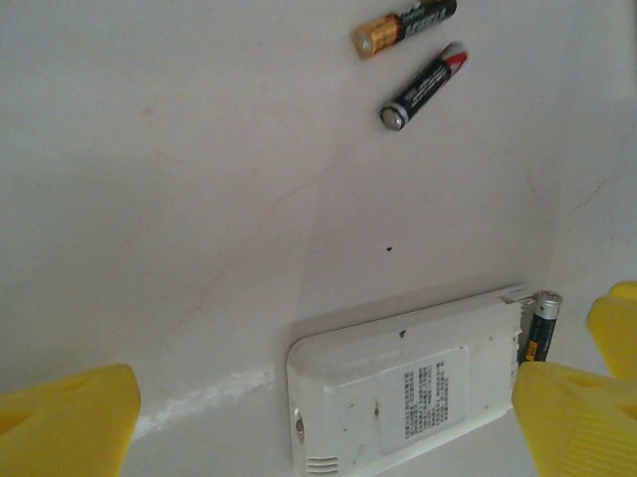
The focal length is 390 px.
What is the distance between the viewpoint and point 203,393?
0.121m

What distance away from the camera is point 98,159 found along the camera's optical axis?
10.2cm

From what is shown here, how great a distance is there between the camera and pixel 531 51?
0.177m

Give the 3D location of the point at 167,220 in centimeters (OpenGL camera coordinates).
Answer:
(-4.3, 0.5, -11.1)

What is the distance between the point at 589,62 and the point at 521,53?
2.15 inches

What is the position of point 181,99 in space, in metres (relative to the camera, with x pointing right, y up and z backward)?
(-0.039, 0.039, -0.110)

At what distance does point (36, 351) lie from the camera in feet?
0.326

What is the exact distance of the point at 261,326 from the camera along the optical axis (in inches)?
5.04

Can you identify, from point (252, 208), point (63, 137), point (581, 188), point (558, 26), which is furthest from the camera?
point (581, 188)

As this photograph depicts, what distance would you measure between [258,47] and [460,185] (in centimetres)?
9.7

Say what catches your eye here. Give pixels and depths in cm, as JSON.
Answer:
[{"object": "remote", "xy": [408, 388], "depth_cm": 13.7}, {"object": "desk", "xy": [179, 179], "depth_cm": 11.2}]

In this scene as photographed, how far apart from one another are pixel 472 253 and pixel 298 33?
11.4cm

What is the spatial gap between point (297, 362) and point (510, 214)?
0.121 m

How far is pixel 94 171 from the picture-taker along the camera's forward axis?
0.333 ft

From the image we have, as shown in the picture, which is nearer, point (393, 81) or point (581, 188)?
point (393, 81)

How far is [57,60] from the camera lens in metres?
0.095

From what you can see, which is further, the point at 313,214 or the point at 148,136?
the point at 313,214

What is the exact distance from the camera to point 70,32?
0.315ft
